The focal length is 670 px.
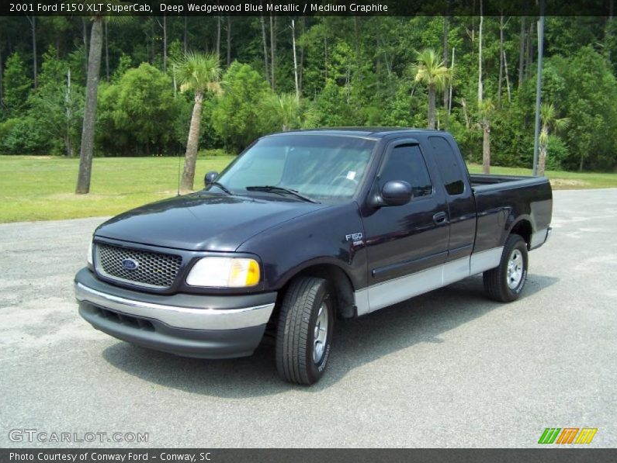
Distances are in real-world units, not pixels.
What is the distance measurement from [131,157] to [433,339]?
66.7m

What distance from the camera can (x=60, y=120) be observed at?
70.4 meters

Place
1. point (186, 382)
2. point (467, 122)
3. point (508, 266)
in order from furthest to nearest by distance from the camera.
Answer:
point (467, 122) > point (508, 266) > point (186, 382)

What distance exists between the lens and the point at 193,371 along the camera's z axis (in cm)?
501

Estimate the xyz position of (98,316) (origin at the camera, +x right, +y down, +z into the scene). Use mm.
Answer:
(-1493, 603, 4764)

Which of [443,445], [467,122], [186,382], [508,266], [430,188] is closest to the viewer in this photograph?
[443,445]

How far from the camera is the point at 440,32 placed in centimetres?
7690

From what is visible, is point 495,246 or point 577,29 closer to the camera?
point 495,246

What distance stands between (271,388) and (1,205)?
1711 centimetres

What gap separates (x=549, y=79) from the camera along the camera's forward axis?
62.2 metres

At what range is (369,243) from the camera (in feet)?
16.9

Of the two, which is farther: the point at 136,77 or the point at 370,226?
the point at 136,77

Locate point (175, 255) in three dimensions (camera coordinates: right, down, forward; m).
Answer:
(-0.87, 0.16, 4.37)

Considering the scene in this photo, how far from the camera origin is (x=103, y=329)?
15.3 feet

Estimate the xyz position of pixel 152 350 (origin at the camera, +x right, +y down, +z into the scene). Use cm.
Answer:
(-126, 97, 542)

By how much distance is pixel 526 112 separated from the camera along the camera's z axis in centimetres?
6558

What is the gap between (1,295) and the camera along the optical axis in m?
7.31

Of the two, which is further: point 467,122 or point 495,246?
point 467,122

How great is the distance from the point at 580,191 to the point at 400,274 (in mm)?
27038

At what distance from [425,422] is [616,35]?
264 feet

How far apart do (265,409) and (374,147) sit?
2.44 metres

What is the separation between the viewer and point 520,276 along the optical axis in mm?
7622

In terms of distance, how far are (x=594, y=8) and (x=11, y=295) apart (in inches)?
3295
